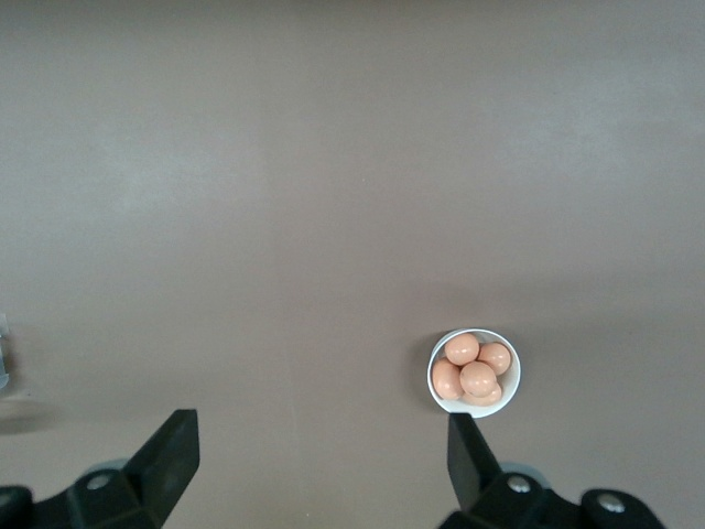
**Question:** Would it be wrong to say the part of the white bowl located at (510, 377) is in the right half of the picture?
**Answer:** no

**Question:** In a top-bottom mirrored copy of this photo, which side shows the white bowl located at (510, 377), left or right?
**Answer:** right

